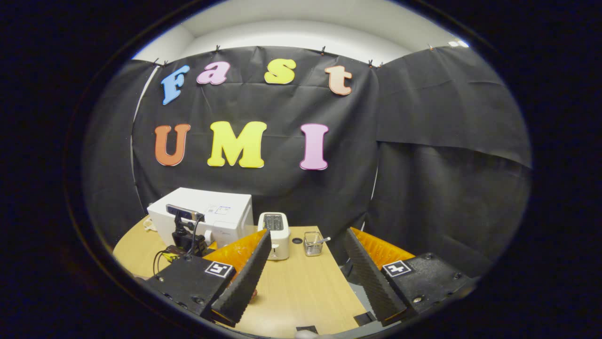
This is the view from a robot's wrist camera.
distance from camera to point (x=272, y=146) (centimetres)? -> 85.0 cm.
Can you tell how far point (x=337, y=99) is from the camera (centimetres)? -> 83.6 cm.
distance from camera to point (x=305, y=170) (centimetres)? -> 89.2 cm.
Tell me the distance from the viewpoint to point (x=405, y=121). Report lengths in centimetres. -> 63.2 cm.
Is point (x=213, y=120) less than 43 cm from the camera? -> Nope.
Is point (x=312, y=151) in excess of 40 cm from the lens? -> Yep.
